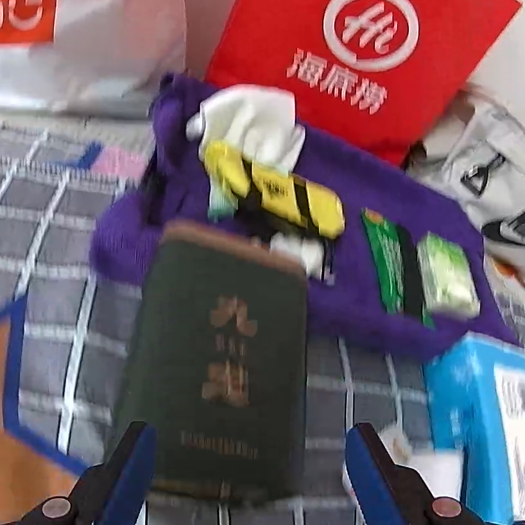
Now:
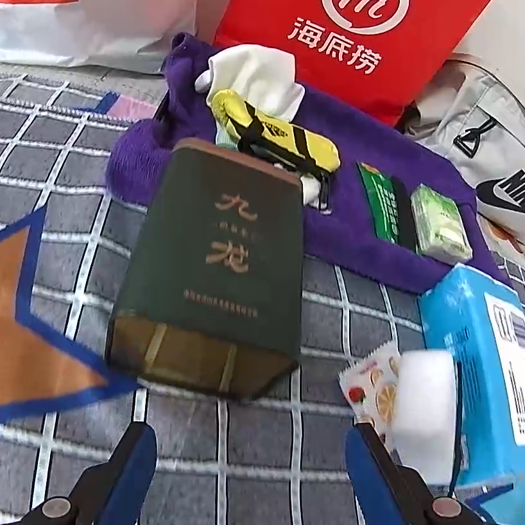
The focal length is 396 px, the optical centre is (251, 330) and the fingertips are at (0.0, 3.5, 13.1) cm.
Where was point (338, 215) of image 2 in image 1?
[342, 282]
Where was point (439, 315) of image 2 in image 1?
[446, 387]
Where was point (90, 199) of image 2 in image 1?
[74, 285]
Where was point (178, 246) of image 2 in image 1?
[172, 360]
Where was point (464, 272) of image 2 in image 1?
[473, 345]
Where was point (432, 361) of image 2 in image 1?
[438, 461]
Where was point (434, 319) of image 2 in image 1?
[439, 389]
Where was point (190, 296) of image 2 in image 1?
[186, 440]
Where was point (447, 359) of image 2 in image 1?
[454, 459]
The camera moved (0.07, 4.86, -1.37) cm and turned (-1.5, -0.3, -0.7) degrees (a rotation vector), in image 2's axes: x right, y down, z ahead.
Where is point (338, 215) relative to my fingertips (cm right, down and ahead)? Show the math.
Match in image 1: (342, 282)
Lens distortion: small
Corrected for the turn = (342, 282) rotated by (1.5, 0.3, 0.7) degrees = (345, 273)
Disparity in y = 273 − 215 = 58 px
Pixels from centre = 273 − 330 = -57 px
Depth = (focal length × move down − pixels from centre × move ahead) / disparity = (396 × 4.86 − (-57) × (-1.37)) / 58 = (1924.56 − 78.09) / 58 = 1846.47 / 58 = 31.8 cm
Right of the camera ≈ 7.3 cm
Down from the camera ≈ -9.6 cm
Offset = (right, down, depth) − fingertips = (7.3, -9.6, 31.8) − (0.0, 3.5, 13.1) = (7.3, -13.1, 18.7) cm
Is that point where the fingertips would close? no
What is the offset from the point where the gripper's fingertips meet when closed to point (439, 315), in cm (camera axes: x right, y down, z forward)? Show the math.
Match in image 1: (446, 387)
Lens distortion: too large to triangulate
Depth by eye ≈ 27.8 cm
Right of the camera ≈ 14.4 cm
Down from the camera ≈ -1.1 cm
Offset = (right, down, depth) − fingertips = (14.4, -1.1, 27.8) − (0.0, 3.5, 13.1) = (14.4, -4.6, 14.7) cm
Is that point where the fingertips would close? no
